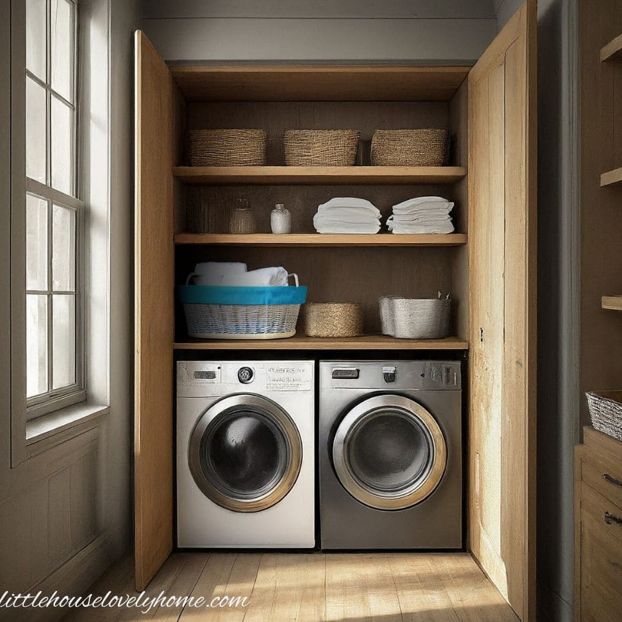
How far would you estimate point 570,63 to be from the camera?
2.21 meters

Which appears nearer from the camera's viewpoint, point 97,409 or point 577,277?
point 577,277

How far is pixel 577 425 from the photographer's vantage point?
220 centimetres

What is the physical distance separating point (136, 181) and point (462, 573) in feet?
6.66

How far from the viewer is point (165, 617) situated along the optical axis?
2445 millimetres

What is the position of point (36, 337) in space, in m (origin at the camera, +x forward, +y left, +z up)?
(2.43, 0.95, -0.09)

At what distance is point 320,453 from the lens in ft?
10.2

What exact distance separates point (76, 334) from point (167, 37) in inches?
56.5

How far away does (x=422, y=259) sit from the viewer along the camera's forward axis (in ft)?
11.7

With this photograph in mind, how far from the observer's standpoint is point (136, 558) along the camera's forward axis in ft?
8.53

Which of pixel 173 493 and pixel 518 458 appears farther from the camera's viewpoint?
pixel 173 493

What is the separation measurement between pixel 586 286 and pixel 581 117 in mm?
529

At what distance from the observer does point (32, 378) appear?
2397 millimetres

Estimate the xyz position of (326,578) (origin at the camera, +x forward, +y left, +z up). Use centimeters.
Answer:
(281, -6, -108)

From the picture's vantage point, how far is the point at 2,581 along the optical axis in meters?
2.00

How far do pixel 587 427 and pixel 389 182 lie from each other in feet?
5.82

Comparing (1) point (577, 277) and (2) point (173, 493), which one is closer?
(1) point (577, 277)

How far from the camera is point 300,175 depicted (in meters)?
3.19

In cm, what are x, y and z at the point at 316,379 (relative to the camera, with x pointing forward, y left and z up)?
(315, -3, -31)

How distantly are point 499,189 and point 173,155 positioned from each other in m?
1.50

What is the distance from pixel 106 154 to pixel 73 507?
4.49ft
